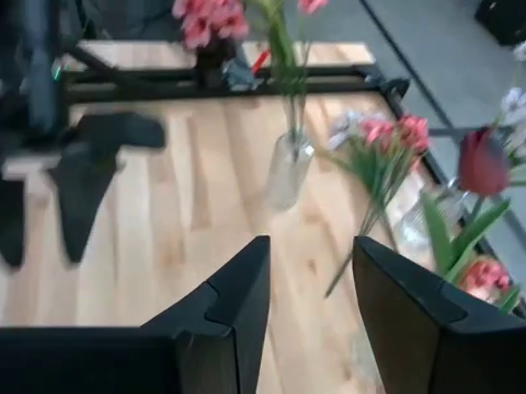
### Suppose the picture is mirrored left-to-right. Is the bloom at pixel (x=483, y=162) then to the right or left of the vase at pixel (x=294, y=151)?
Left

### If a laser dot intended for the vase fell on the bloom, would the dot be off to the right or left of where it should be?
Right

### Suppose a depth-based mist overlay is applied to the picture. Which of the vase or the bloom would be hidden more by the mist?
The vase

